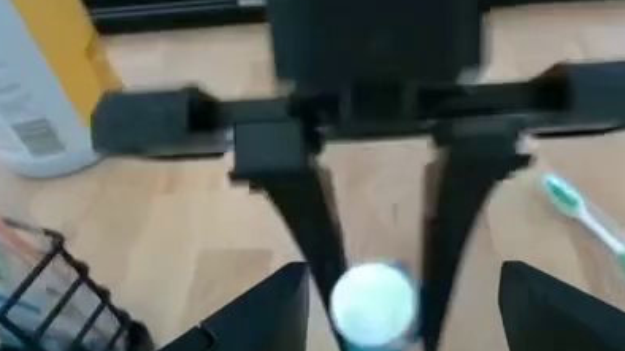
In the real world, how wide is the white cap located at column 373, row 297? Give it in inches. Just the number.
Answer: 0.9
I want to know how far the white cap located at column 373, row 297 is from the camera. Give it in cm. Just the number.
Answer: 12.7
